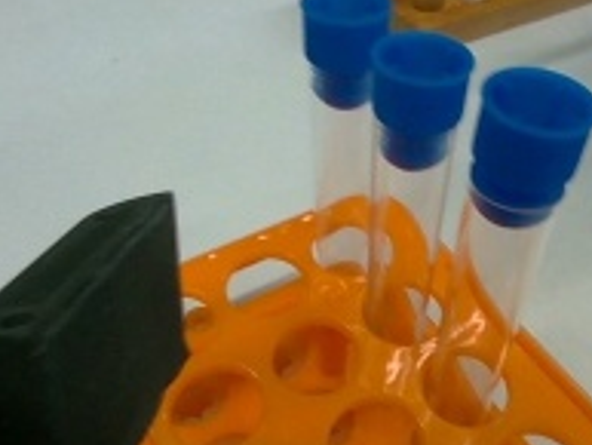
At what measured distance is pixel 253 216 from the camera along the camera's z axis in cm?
23.9

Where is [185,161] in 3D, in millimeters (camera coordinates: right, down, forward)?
(-41, -23, 261)

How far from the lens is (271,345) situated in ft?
0.47

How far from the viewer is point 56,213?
24.3 cm

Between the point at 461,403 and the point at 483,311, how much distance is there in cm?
2.6

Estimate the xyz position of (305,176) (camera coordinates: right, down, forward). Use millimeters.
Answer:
(4, -17, 253)

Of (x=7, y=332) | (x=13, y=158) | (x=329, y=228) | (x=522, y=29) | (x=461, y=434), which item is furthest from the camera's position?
(x=522, y=29)

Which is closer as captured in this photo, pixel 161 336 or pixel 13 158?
pixel 161 336

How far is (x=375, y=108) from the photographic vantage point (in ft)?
0.36

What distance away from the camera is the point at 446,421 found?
0.13 metres

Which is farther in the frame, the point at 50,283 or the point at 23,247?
the point at 23,247

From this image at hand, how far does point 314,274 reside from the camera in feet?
0.52

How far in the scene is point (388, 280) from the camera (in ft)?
0.45

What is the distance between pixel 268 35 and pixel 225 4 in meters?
0.04

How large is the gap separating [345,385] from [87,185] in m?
0.15

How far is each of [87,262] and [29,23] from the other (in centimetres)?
29.0

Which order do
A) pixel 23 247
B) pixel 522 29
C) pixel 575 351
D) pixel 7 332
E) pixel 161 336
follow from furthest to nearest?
pixel 522 29, pixel 23 247, pixel 575 351, pixel 161 336, pixel 7 332

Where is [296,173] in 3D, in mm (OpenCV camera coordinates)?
(1, -19, 254)

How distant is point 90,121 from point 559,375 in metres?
0.21

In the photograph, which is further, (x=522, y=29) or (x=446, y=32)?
(x=522, y=29)

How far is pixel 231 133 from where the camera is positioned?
27.1cm

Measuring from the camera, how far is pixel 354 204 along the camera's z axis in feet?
0.48

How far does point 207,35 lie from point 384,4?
0.22 meters
